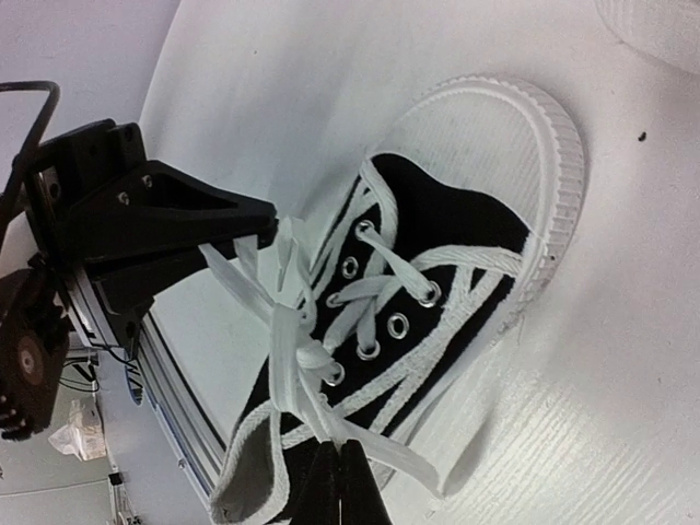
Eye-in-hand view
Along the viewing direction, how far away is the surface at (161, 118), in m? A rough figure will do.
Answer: 0.45
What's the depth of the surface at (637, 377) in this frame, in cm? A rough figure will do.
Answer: 11
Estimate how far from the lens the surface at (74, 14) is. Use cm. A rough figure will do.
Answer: 39
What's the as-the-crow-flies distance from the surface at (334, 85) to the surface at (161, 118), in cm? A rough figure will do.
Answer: 35
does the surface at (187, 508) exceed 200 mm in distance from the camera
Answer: yes
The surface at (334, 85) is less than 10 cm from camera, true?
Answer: no
